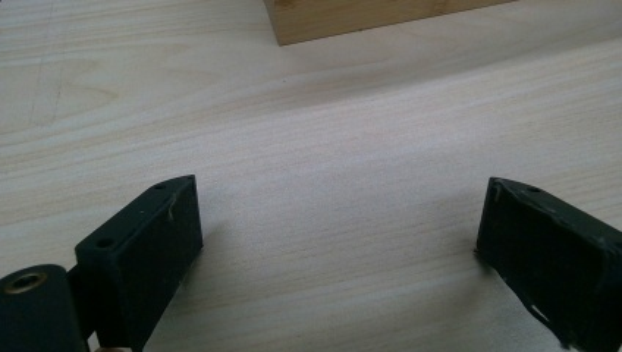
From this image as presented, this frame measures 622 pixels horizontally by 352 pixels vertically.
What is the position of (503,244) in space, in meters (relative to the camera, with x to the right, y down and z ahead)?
(0.047, 0.017, 0.078)

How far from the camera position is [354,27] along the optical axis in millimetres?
139

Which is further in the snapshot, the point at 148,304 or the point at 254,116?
the point at 254,116

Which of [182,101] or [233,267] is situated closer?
[233,267]

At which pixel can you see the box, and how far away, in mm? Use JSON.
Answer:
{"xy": [352, 19], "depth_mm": 136}

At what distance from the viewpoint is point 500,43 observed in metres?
0.138

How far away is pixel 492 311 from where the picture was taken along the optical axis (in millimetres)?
88

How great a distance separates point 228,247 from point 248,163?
0.098ft

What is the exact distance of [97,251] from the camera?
0.056 metres

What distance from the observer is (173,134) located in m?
0.117

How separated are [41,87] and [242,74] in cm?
8.2

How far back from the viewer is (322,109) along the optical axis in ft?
0.400

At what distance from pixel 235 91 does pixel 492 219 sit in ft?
0.326

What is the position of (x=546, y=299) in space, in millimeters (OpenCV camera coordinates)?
(50, 27, 68)

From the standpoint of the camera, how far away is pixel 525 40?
139mm

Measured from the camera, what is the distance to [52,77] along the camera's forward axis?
13.1cm

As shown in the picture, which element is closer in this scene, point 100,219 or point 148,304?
point 148,304

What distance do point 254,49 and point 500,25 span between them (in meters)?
0.112
